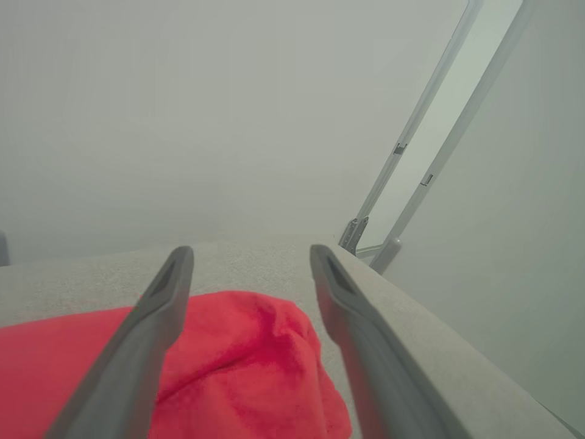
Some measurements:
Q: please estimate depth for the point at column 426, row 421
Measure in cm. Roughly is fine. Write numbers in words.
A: Five centimetres.
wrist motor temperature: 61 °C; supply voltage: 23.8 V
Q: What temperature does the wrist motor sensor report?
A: 61 °C
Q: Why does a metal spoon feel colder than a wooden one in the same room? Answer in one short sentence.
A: Metal conducts heat away from your hand faster than wood does.
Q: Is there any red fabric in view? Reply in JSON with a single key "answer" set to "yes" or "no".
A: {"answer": "yes"}
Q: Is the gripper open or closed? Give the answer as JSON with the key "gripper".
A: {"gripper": "open"}
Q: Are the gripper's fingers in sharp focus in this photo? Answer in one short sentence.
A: No, the fingers look blurry and out of focus.
